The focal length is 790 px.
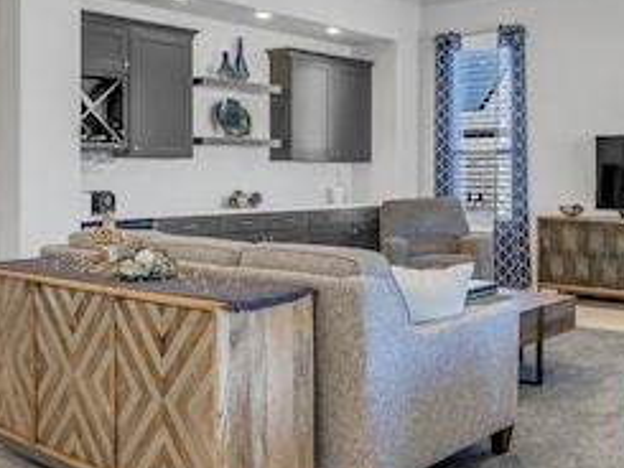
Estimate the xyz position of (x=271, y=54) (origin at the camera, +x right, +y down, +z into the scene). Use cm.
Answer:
(-36, -176, 771)

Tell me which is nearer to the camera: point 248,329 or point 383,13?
point 248,329

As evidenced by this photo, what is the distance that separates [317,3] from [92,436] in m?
5.05

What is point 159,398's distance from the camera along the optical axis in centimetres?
273

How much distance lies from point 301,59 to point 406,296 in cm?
504

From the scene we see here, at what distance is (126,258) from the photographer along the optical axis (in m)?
3.14

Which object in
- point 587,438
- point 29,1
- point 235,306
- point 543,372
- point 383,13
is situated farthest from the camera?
point 383,13

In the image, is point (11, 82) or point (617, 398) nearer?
point (617, 398)

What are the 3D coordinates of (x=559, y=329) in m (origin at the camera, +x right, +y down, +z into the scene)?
(1.40, 0.54, 4.31)

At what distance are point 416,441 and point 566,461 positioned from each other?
0.76 meters

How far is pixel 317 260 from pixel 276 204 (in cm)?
515

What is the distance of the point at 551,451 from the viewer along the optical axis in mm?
3297

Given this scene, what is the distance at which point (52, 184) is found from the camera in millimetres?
5528

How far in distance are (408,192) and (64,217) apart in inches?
151

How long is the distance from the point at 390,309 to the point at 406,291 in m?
0.25

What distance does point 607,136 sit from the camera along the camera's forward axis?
6.76 m

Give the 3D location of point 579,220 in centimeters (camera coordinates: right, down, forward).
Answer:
(236, -12, 662)

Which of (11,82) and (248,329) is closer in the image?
(248,329)

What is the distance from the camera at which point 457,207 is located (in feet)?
23.8

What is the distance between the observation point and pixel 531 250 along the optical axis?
741cm

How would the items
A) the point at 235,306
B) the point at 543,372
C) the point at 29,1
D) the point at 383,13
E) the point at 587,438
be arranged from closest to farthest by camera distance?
the point at 235,306 → the point at 587,438 → the point at 543,372 → the point at 29,1 → the point at 383,13

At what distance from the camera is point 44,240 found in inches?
218

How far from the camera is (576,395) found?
4057 mm
